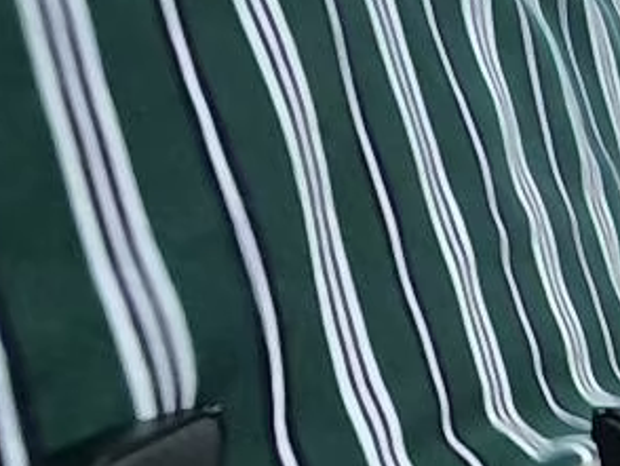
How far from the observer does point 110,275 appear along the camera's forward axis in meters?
0.099

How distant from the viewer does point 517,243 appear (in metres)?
0.178

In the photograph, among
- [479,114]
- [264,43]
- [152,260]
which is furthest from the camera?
[479,114]

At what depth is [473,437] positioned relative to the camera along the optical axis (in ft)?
0.433

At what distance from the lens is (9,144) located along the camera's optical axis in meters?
0.101

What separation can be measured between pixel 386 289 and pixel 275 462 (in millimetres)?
49

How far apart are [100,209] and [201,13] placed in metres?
0.048

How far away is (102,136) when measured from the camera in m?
0.112

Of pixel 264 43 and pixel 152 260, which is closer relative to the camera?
pixel 152 260

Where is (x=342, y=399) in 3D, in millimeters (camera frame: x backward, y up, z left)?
(-114, -30, -6)

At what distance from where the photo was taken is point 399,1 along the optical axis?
0.591ft

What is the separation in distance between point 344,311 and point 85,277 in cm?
5.0

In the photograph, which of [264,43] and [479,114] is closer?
[264,43]

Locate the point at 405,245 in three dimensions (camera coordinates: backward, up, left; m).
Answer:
(-0.148, -0.003, -0.022)

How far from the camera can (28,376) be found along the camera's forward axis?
0.085m

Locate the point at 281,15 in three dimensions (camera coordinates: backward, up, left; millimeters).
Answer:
(-149, 44, 6)

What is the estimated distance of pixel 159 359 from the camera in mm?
99

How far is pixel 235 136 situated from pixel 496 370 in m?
0.080

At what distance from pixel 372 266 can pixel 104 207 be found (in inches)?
2.23

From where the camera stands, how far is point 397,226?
0.149 meters

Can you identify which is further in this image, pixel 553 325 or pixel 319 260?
pixel 553 325

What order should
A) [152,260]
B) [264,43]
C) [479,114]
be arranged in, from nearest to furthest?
[152,260], [264,43], [479,114]
